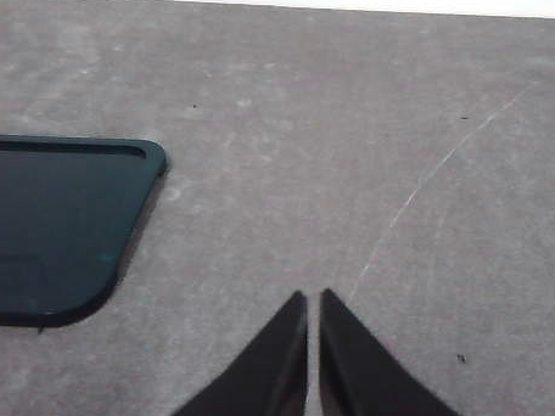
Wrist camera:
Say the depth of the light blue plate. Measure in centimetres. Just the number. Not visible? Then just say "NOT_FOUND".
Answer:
NOT_FOUND
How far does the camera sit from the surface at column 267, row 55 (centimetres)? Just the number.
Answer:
55.3
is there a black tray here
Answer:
Yep
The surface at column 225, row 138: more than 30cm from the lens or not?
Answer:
Yep
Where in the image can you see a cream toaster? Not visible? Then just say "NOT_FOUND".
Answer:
NOT_FOUND
